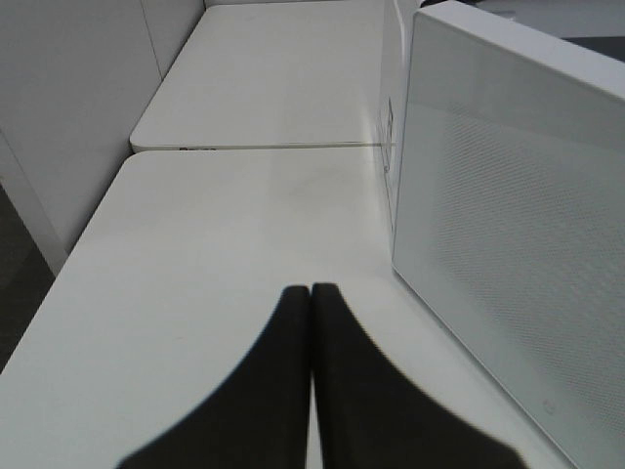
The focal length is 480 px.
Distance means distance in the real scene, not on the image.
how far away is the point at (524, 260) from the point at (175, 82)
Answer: 67.3 cm
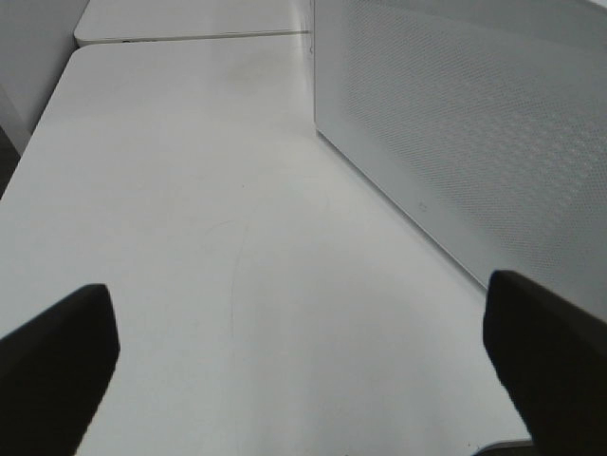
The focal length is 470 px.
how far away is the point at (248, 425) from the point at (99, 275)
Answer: 19.6 cm
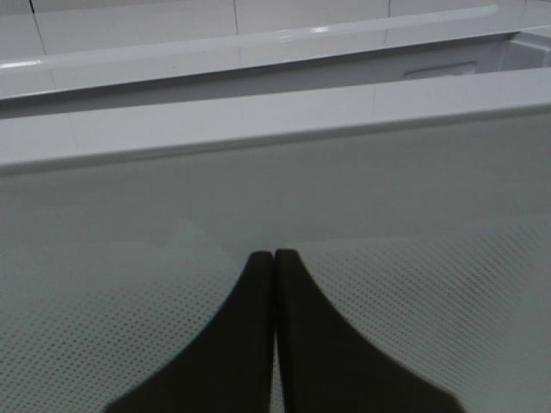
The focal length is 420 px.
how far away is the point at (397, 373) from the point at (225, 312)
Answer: 3.6 cm
